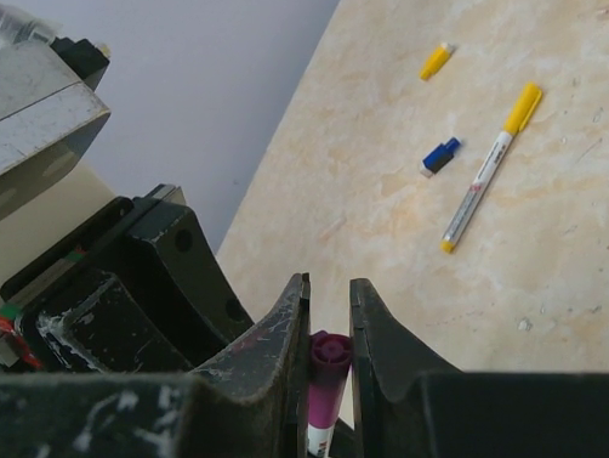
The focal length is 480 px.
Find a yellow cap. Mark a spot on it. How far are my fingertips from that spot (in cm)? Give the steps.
Where the fingertips would meet: at (336, 298), depth ≈ 14.9 cm
Yellow cap: at (530, 99), depth ≈ 34.9 cm
Ahead = object depth - fingertip depth = 34.9 - 14.9 = 20.0 cm
Right of the fingertips ≈ 13.8 cm
Down from the fingertips ≈ -11.9 cm
Distance = √(ahead² + right² + down²) = √(20.0² + 13.8² + (-11.9)²) = 27.1 cm
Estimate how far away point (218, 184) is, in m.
0.75
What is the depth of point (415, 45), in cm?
51.6
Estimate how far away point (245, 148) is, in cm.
76.1
